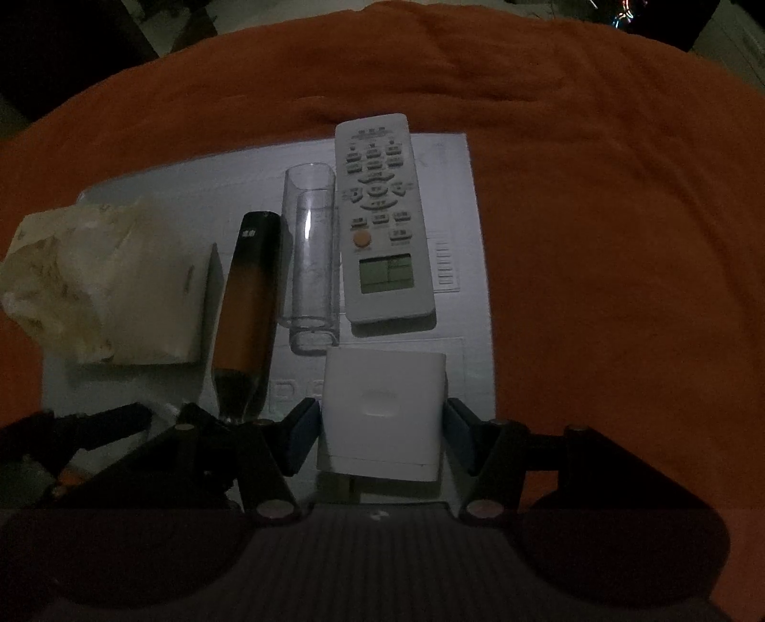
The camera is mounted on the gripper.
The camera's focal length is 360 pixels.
Could you tell me whether the white charger block would fit into a gap 0.02 m wide?
A. Yes
B. No
-> B.
Given the white charger block and the orange cloth, return the one closer to the camera.
A. the white charger block
B. the orange cloth
-> A.
